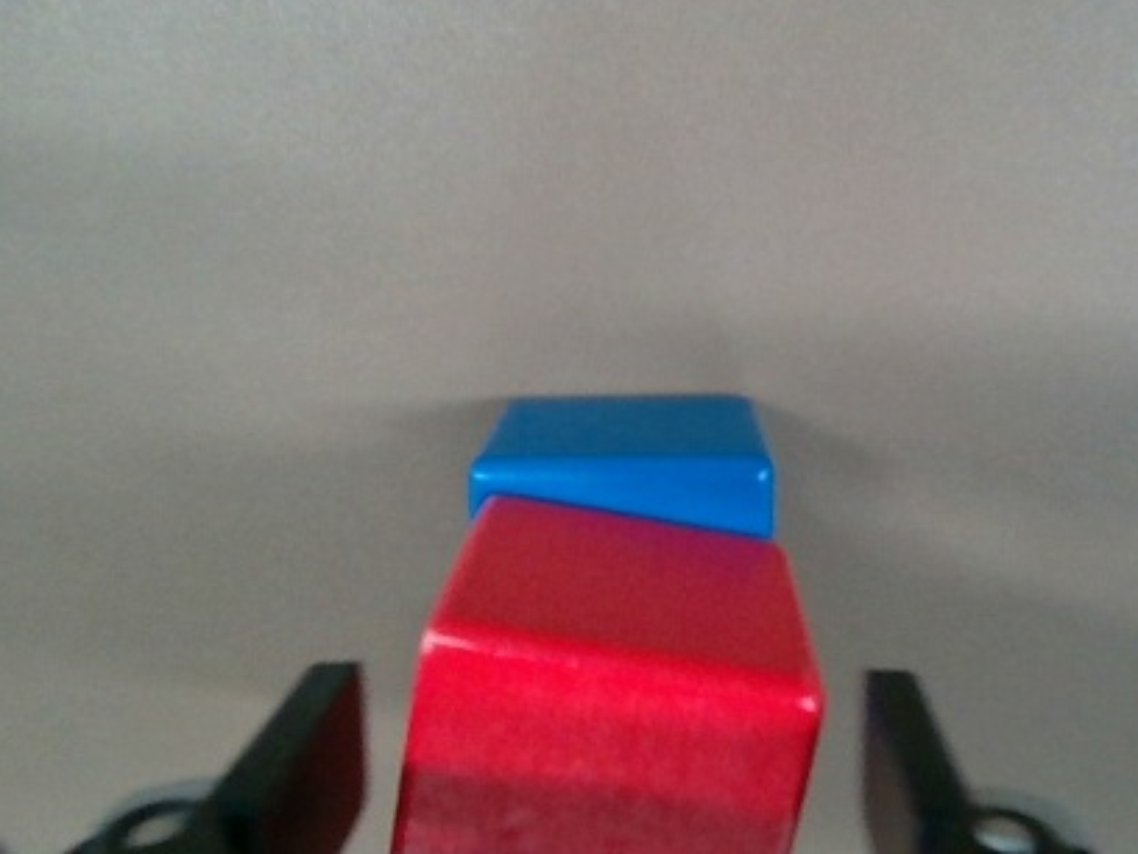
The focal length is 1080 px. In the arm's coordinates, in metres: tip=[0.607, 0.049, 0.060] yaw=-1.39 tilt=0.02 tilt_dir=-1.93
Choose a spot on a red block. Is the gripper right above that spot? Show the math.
Red block: pixel (606, 768)
Going straight down, the gripper lands at: (622, 715)
Error right in the picture ~ 0.000 m
Error up in the picture ~ 0.011 m, ignoring height (the point only appears below the landing spot because of the viewpoint)
Picture right, in the arm's axes = (cos(yaw), sin(yaw)) = (cos(-1.39), sin(-1.39)) = (0.180, -0.984)
Picture up, in the arm's axes = (-sin(yaw), cos(yaw)) = (0.984, 0.180)
Move = error right * picture right + error up * picture up = 0.000 * (0.180, -0.984) + 0.011 * (0.984, 0.180) = (0.011, 0.002) m
New position = tip + move = (0.607, 0.049) + (0.011, 0.002) = (0.618, 0.051) m
Length of the move = sqrt(0.011**2 + 0.002**2) = 0.011 m
Lined up (within 0.02 m)? 0.011 < 0.02, so yes
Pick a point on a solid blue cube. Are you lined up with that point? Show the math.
Solid blue cube: pixel (626, 459)
Going straight down, the gripper lands at: (622, 715)
Error right in the picture ~ 0.002 m
Error up in the picture ~ 0.036 m
Picture right, in the arm's axes = (cos(yaw), sin(yaw)) = (cos(-1.39), sin(-1.39)) = (0.180, -0.984)
Picture up, in the arm's axes = (-sin(yaw), cos(yaw)) = (0.984, 0.180)
Move = error right * picture right + error up * picture up = 0.002 * (0.180, -0.984) + 0.036 * (0.984, 0.180) = (0.036, 0.005) m
New position = tip + move = (0.607, 0.049) + (0.036, 0.005) = (0.643, 0.054) m
Length of the move = sqrt(0.036**2 + 0.005**2) = 0.036 m
Lined up (within 0.02 m)? 0.036 >= 0.02, so no
